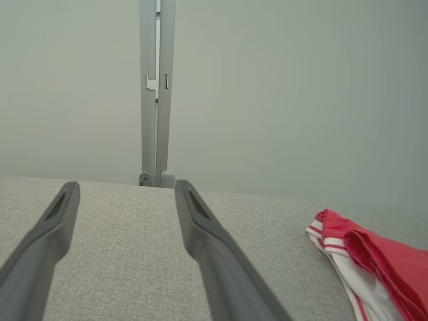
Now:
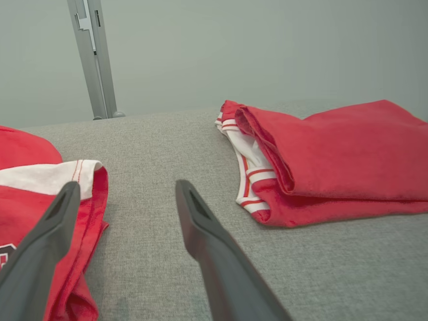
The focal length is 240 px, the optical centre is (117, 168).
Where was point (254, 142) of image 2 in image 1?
[376, 284]
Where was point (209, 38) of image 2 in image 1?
[280, 115]
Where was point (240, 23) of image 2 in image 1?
[316, 105]
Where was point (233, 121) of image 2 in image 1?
[341, 242]
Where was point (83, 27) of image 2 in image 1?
[150, 87]
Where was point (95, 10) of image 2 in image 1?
[165, 73]
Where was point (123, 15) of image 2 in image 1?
[192, 81]
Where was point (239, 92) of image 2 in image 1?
[305, 174]
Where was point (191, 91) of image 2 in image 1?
[251, 164]
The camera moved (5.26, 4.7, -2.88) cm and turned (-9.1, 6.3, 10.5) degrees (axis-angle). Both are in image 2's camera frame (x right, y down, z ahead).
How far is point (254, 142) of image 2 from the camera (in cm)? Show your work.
Same point in image 1: (376, 284)
Lens distortion: too large to triangulate
Estimated depth ≈ 21.8 cm
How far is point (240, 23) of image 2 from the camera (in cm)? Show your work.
Same point in image 1: (316, 105)
Lens distortion: too large to triangulate
Estimated depth ≈ 54.0 cm
